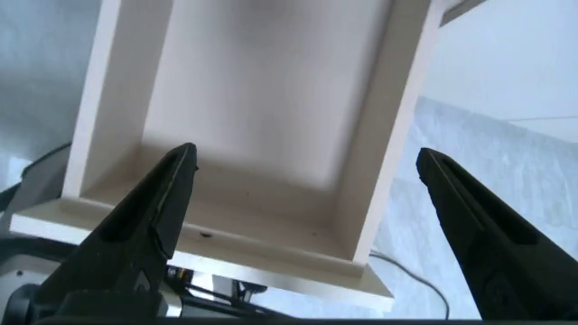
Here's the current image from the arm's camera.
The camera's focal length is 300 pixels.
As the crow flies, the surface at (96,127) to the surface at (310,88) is 28 cm.
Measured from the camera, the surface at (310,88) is 44 cm away.
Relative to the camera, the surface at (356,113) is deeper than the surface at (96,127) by 15 cm.
